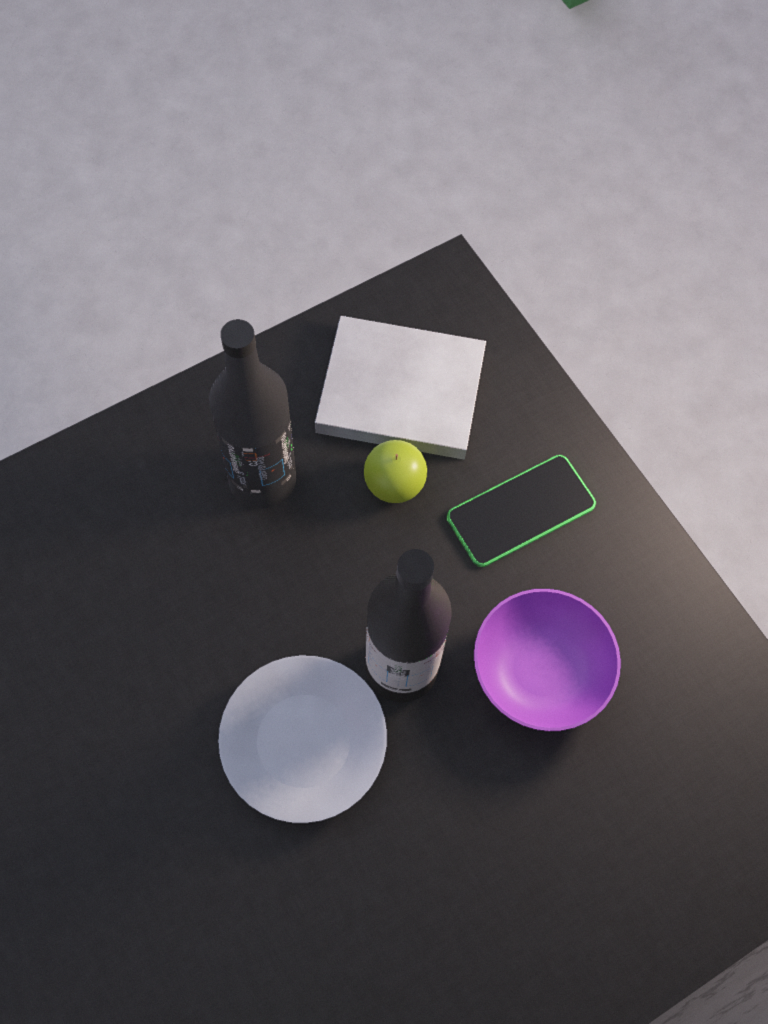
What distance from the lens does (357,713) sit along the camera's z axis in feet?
3.866

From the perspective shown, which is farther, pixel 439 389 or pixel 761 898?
pixel 439 389

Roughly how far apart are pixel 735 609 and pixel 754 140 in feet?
5.336

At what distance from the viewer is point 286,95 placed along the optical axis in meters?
2.535

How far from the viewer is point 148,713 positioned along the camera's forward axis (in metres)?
1.184

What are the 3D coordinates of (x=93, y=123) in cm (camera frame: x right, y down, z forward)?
(-62.8, -84.0, 249.2)

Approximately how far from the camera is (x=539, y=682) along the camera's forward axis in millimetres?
1202

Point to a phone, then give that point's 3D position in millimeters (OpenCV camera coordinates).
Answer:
(520, 510), at (151, -2, 1275)

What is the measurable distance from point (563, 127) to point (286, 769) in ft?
5.953

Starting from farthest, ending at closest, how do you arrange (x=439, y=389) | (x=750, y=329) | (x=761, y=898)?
(x=750, y=329) > (x=439, y=389) > (x=761, y=898)

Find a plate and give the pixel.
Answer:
(302,739)

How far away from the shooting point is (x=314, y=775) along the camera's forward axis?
3.803ft

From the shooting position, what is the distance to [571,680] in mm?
1204

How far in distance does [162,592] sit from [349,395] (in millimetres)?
303

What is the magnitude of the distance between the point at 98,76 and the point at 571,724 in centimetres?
199.6

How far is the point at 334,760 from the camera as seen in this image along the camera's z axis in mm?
1165

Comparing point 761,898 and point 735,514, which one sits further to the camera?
point 735,514

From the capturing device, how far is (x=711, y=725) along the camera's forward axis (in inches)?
46.97

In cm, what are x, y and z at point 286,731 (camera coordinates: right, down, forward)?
(-9.9, 22.4, 117.6)
